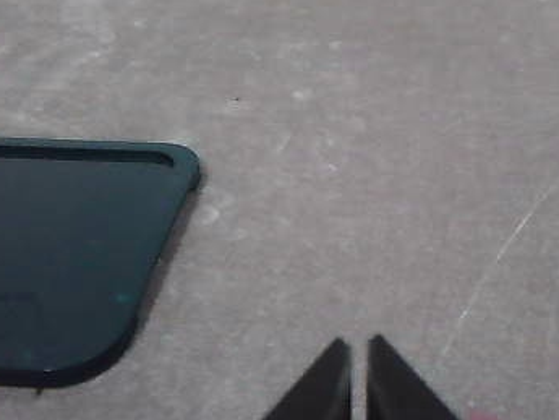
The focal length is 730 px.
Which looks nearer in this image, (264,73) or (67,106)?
(67,106)

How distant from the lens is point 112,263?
1.074 ft

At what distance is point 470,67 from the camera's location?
490mm

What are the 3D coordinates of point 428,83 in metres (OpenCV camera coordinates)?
(0.098, -0.083, 0.472)

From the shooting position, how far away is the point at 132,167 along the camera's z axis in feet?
1.28

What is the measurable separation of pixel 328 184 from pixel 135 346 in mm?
136

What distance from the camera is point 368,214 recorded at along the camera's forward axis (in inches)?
13.95

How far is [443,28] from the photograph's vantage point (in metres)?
0.55

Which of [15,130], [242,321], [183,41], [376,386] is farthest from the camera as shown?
[183,41]

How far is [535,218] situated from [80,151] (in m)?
0.24

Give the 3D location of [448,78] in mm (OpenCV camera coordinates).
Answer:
(112, -88, 476)

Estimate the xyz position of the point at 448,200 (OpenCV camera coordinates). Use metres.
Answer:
(0.085, -0.005, 0.362)

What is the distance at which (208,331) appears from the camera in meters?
0.29

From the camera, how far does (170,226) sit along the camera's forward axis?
0.34 metres

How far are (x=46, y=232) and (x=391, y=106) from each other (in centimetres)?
21.5

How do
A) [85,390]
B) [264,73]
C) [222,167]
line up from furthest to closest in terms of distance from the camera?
[264,73]
[222,167]
[85,390]

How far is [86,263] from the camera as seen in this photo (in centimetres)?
32.8

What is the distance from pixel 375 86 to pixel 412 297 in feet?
0.66

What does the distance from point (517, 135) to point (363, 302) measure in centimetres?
17.1

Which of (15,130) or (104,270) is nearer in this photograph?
(104,270)

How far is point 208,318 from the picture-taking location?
300 mm

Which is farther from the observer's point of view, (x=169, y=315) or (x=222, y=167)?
(x=222, y=167)

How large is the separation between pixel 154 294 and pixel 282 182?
3.87 inches
